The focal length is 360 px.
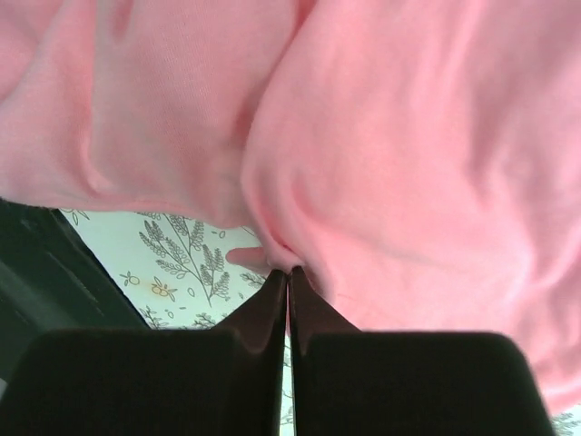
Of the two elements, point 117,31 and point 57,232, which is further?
point 57,232

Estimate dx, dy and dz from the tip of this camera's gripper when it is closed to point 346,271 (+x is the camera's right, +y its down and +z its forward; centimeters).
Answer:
(2.8, 0.5, 2.5)

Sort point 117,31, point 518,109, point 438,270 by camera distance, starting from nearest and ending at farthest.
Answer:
point 117,31 → point 518,109 → point 438,270

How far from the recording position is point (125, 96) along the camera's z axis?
0.105 metres

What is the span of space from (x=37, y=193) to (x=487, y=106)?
169mm

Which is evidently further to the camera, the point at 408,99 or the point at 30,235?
the point at 30,235

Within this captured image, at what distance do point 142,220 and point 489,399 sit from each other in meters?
0.165

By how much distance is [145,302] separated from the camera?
20.0 centimetres

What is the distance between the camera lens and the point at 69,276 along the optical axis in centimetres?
19.1

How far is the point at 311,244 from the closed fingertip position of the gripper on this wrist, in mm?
14

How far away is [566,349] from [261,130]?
19.4 cm

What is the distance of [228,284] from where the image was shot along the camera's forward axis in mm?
192

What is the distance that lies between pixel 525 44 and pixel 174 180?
4.96 inches

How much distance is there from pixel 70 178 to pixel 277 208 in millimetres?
76

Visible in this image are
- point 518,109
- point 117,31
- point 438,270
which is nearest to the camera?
point 117,31

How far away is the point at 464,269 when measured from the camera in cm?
17.7

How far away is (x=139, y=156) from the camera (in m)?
0.123

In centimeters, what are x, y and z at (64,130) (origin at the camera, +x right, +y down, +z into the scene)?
(-7.4, -3.0, 11.6)

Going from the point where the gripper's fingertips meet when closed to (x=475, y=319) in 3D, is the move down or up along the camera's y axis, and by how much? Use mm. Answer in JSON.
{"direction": "down", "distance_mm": 35}

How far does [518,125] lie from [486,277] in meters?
0.086

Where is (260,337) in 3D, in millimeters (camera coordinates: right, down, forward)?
(-6, 24, 73)

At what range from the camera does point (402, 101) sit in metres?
0.123

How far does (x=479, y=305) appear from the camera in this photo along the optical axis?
0.635 ft

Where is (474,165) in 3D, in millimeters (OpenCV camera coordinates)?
(72, -22, 140)

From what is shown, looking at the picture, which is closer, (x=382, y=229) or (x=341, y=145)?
(x=341, y=145)

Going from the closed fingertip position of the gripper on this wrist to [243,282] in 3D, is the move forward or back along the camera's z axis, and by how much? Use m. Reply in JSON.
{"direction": "forward", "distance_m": 0.042}

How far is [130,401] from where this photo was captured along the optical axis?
0.030 m
